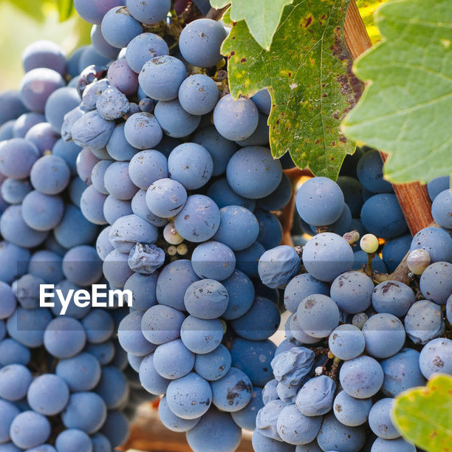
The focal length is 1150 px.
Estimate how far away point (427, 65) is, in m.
0.264
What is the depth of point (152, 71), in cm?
29.7
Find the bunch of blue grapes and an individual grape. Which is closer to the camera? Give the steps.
Bunch of blue grapes: at (46, 348), depth ≈ 35.1 cm
Individual grape: at (213, 436), depth ≈ 31.3 cm
Depths: 31.3 < 35.1
Answer: individual grape
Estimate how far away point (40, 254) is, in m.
0.347
